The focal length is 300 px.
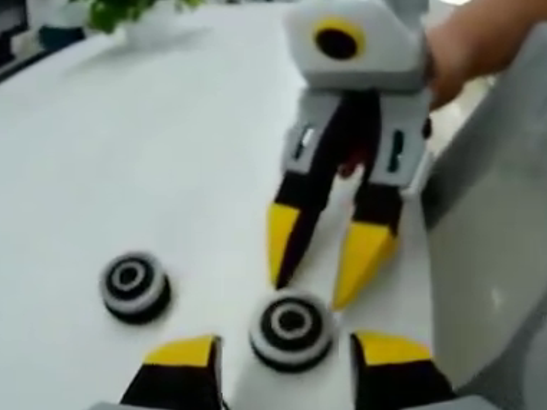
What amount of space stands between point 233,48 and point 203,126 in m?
0.375

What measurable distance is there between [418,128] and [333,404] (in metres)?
0.152

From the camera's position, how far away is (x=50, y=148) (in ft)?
1.016

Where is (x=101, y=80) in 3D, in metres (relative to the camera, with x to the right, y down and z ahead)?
(-0.338, -0.239, 0.493)

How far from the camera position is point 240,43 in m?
0.632

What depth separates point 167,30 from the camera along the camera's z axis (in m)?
0.666

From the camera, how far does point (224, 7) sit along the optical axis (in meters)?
1.277

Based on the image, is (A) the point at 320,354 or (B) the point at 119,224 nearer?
(A) the point at 320,354

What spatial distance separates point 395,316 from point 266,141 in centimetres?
20.8

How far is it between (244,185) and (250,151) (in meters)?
0.052

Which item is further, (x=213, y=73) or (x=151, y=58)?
(x=151, y=58)

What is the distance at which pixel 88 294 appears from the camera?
0.170 metres

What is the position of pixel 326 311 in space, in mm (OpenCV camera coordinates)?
(27, 55, 148)

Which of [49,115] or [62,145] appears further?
[49,115]

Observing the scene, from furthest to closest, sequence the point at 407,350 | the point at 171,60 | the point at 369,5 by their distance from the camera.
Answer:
the point at 171,60, the point at 369,5, the point at 407,350

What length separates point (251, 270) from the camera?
0.625ft

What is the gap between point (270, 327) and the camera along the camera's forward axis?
14.2 centimetres

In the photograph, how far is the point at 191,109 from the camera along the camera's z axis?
0.363 metres

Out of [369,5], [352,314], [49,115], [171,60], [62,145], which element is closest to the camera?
[369,5]

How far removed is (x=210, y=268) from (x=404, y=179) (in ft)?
0.420

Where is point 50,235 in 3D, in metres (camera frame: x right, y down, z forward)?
(-0.186, 0.027, 0.206)

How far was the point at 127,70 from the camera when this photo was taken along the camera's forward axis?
524 millimetres

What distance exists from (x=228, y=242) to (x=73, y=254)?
0.121 metres
